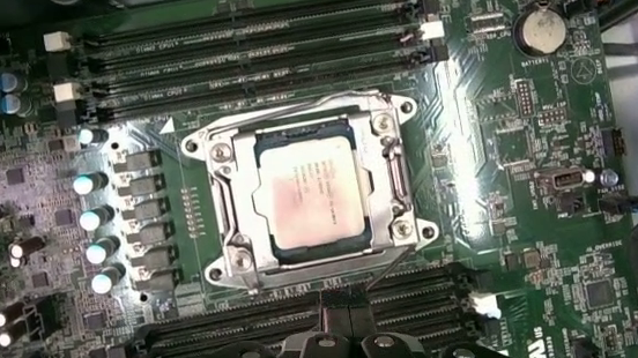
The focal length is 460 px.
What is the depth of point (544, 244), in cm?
20.7
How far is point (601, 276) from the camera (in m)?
0.21
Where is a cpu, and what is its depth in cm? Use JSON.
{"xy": [308, 195], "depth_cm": 19.1}
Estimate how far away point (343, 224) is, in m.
0.19
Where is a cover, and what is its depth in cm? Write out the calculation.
Location: (381, 183)
Edge pixels: (215, 209), (407, 174)
Size in the image = sqrt((407 - 215)^2 + (209 - 174)^2) = 195 px
Actual size ≈ 8.3 cm
Distance = focal length * actual size / size in the image = 460 * 8.3 / 195 = 19.6 cm
